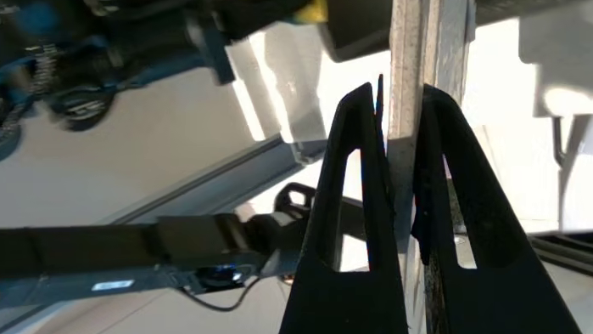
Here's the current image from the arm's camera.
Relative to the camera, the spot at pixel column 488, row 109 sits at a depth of 22 inches.
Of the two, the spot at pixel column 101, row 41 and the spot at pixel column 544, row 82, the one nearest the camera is the spot at pixel column 101, row 41.
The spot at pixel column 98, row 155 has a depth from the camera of 30 inches.
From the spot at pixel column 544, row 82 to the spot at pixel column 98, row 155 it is 22 inches.
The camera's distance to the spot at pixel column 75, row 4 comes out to 14 inches.
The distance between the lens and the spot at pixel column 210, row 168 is 34 inches.
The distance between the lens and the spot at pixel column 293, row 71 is 31 inches.
